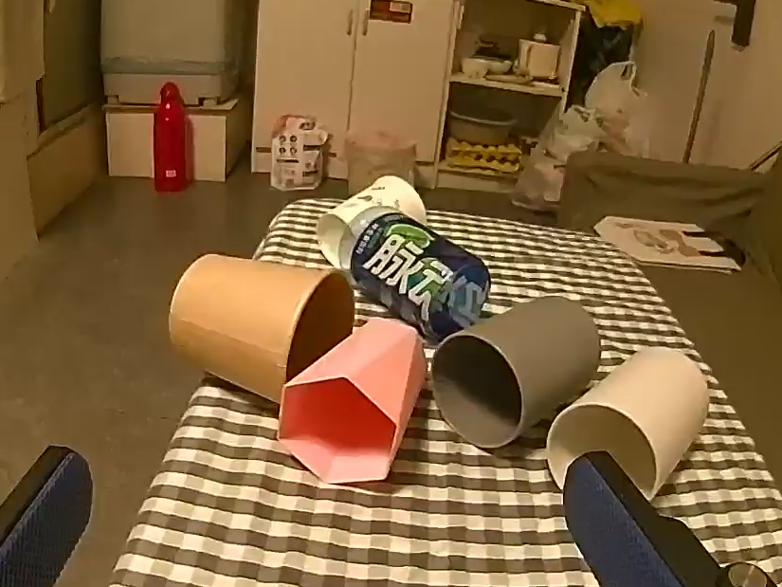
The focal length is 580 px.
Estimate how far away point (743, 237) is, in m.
1.17
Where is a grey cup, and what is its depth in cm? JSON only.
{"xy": [486, 377], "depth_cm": 36.1}
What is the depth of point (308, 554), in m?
0.26
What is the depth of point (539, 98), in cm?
216.3
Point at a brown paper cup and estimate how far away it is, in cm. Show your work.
Position in the image: (254, 321)
Endpoints: (252, 391), (269, 262)
Apparent size = √((269 − 252)² + (391 − 262)²) = 130 px
Real size ≈ 7.4 cm
Distance from the camera = focal length × real size / apparent size = 580 × 7.4 / 130 = 33.0 cm
